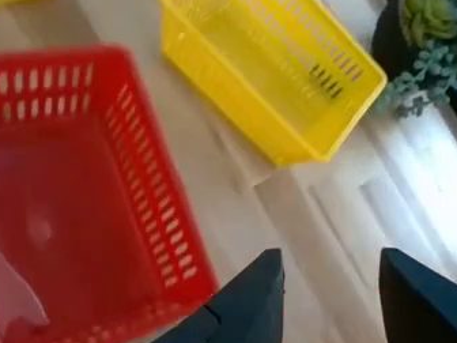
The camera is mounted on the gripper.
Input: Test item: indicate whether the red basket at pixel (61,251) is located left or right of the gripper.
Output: Left.
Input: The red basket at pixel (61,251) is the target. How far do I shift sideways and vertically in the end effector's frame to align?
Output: 0.143 meters to the left, 0.064 meters down.
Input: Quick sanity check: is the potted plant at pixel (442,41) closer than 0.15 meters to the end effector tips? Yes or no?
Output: No.
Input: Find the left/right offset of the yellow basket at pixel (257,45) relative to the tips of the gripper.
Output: 0.041 meters to the left.
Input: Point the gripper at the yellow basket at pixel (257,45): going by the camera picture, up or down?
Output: Up.
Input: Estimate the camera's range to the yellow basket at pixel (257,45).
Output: Roughly 0.378 meters.
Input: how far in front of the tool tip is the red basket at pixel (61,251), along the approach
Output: Roughly 0.127 meters.
